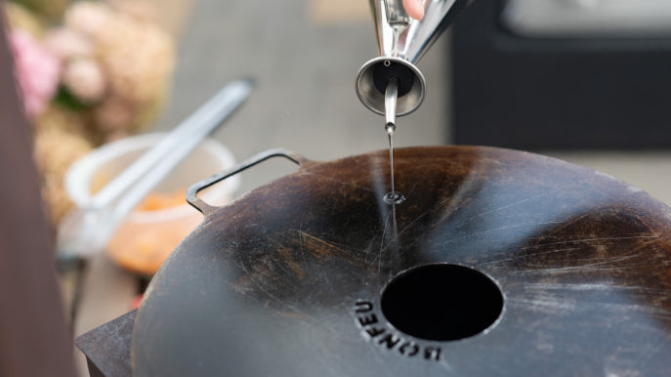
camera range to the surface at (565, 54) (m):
2.0
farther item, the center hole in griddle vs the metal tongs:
metal tongs
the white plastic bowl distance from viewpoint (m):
1.5
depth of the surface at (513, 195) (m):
1.0
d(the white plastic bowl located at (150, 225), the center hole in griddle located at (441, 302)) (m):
0.7
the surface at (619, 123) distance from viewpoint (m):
2.1
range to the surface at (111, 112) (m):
1.9
